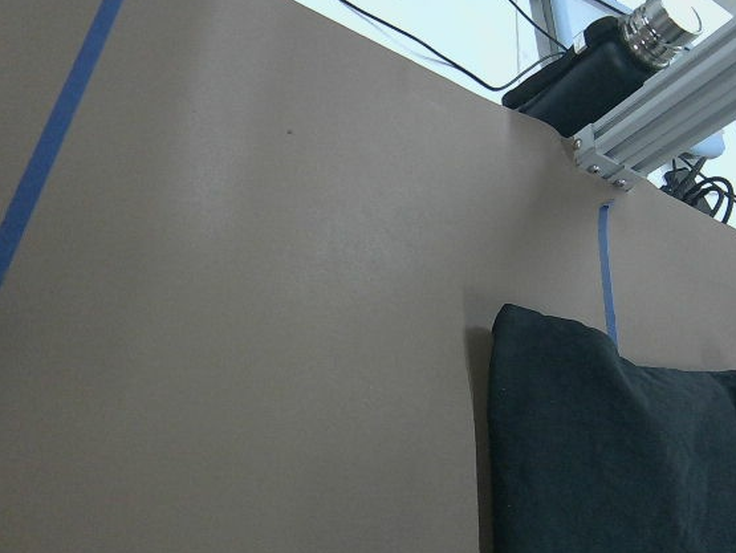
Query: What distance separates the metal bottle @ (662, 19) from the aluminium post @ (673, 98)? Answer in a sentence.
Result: My estimate is 65 mm.
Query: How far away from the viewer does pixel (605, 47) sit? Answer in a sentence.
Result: Its depth is about 497 mm.
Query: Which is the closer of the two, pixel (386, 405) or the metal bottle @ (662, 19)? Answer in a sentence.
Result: Pixel (386, 405) is closer to the camera.
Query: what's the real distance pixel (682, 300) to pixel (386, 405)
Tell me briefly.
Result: Just about 327 mm.
